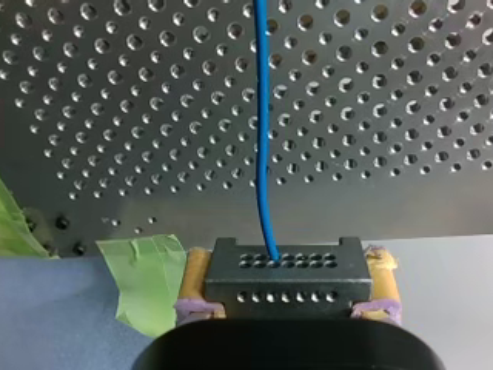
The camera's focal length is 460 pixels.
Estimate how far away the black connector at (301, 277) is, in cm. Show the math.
Actual size: about 3.7 cm
Opposite edges: (205, 277), (370, 277)
Size in the image = 370 - 205 = 165 px
Depth = focal length * actual size / size in the image = 460 * 3.7 / 165 = 10.3 cm
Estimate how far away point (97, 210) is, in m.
0.361
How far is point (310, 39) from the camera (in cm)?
26.3
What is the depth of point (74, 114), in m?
0.306
